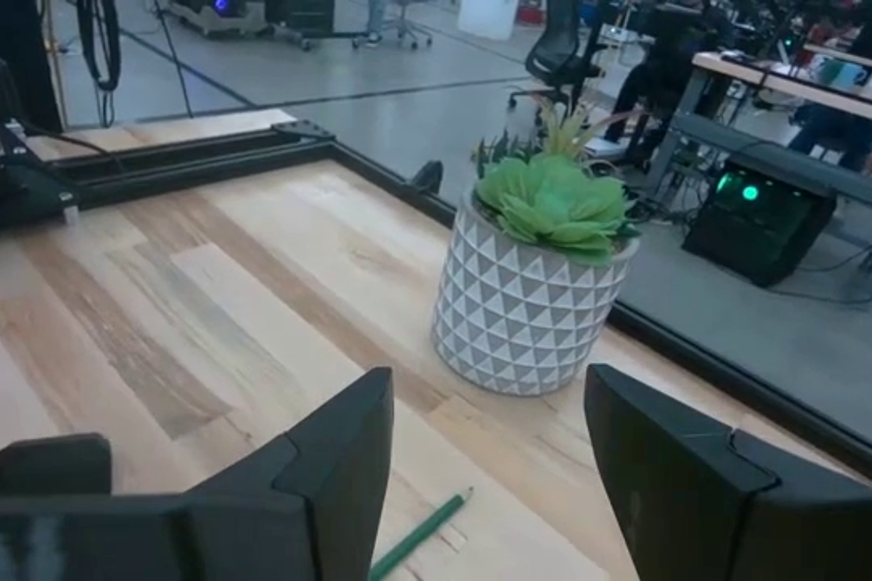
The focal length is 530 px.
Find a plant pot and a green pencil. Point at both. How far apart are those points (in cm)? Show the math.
Plant pot: pixel (524, 304), depth ≈ 35.0 cm
Green pencil: pixel (427, 530), depth ≈ 30.0 cm
Difference in the image plane ≈ 14.3 cm
Depth difference = 35.0 − 30.0 = 5.0 cm
Distance = √(difference in the image plane² + depth difference²) = √(14.3² + 5.0²) = 15.1 cm
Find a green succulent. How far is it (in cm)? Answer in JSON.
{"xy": [556, 208], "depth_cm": 33.3}
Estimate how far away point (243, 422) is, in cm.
33.7
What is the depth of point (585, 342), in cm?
38.5
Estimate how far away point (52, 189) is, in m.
0.46
